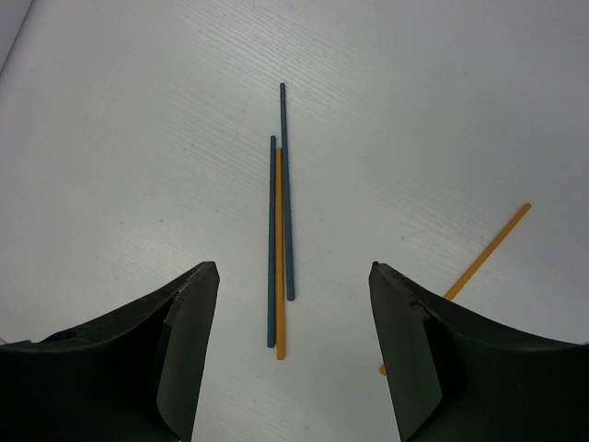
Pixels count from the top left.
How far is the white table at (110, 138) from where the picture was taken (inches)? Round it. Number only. 13
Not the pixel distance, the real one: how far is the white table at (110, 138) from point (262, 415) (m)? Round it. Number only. 0.29
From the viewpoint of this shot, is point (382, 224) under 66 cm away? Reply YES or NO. YES
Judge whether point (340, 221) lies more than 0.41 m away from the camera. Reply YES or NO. NO
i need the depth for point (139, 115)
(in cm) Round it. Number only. 32
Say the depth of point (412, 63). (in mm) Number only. 290
